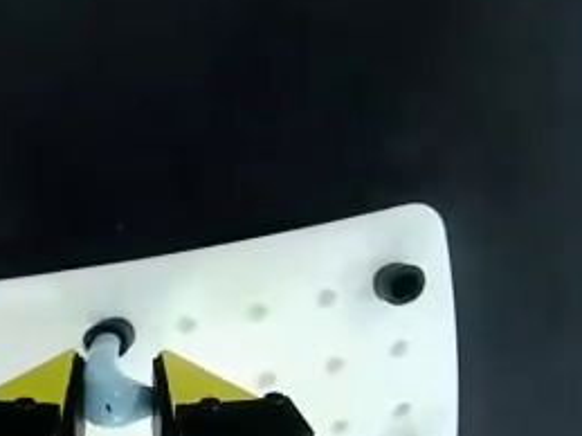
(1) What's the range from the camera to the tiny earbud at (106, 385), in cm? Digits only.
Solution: 9.7
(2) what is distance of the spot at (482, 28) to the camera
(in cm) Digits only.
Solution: 14.8
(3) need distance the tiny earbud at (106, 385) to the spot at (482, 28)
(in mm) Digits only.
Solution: 158
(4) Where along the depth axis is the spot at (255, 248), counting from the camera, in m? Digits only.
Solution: 0.131
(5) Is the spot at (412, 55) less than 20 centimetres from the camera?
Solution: Yes.
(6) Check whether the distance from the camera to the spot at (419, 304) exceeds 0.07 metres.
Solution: Yes.
